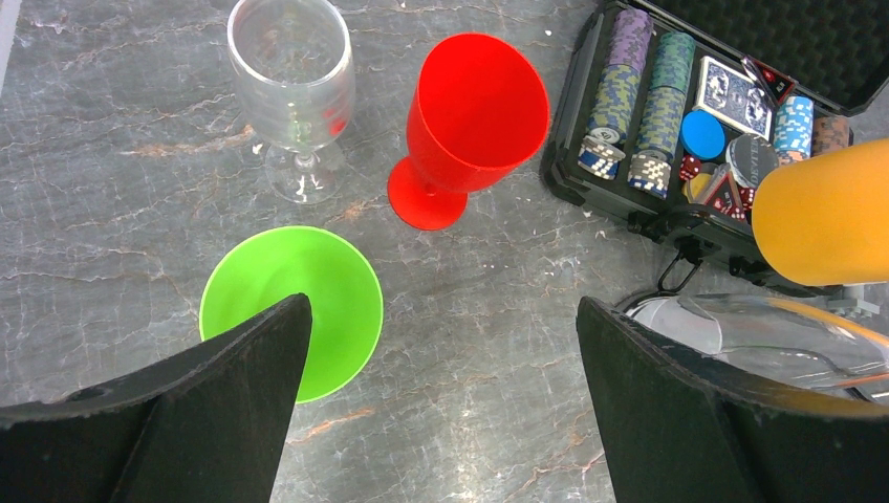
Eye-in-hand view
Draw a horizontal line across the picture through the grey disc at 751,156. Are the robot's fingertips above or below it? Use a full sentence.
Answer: In the picture, the robot's fingertips are below the grey disc at 751,156.
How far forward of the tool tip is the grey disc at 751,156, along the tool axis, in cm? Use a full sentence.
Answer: For the fingertips to be even with the grey disc at 751,156, the arm must advance 27.6 centimeters.
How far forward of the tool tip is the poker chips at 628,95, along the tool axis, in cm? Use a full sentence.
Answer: For the fingertips to be even with the poker chips at 628,95, the arm must advance 29.1 centimeters.
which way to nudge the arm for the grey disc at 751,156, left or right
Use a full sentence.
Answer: Measured against the claw, the grey disc at 751,156 lies right.
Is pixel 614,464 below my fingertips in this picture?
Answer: Yes.
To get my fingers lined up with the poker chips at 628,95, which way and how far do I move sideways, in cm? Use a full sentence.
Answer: The off-center distance of the poker chips at 628,95 from the gripper centerline is 16.6 centimeters to the right.
